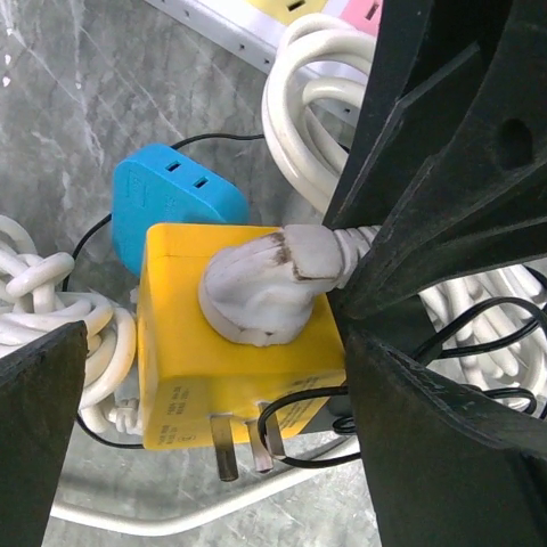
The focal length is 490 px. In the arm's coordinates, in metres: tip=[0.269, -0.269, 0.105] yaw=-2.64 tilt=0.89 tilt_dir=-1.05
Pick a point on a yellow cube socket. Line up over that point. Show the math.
Yellow cube socket: pixel (207, 376)
Spot straight below the gripper: (215, 334)
Error right in the image ≈ -0.002 m
Error up in the image ≈ -0.012 m
Image right, in the arm's axes = (cos(yaw), sin(yaw)) = (cos(-2.64), sin(-2.64)) = (-0.877, -0.481)
Image up, in the arm's axes = (-sin(yaw), cos(yaw)) = (0.481, -0.877)
Move = error right * image right + error up * image up = -0.002 * (-0.877, -0.481) + (-0.012) * (0.481, -0.877) = (-0.004, 0.011) m
Goal = tip + move = (0.269, -0.269) + (-0.004, 0.011) = (0.265, -0.258) m
Length of the move = sqrt((-0.004)^2 + 0.011^2) = 0.012 m
Lined up before the move (within 0.02 m)? 0.012 < 0.02, so yes
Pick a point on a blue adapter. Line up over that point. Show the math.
Blue adapter: pixel (168, 190)
Spot straight below the gripper: (215, 334)
Error right in the image ≈ -0.020 m
Error up in the image ≈ 0.049 m
Image right, in the arm's axes = (cos(yaw), sin(yaw)) = (cos(-2.64), sin(-2.64)) = (-0.877, -0.481)
Image up, in the arm's axes = (-sin(yaw), cos(yaw)) = (0.481, -0.877)
Move = error right * image right + error up * image up = -0.020 * (-0.877, -0.481) + 0.049 * (0.481, -0.877) = (0.041, -0.033) m
Goal = tip + move = (0.269, -0.269) + (0.041, -0.033) = (0.310, -0.302) m
Length of the move = sqrt(0.041^2 + (-0.033)^2) = 0.053 m
Lined up before the move (within 0.02 m)? 0.053 >= 0.02, so no
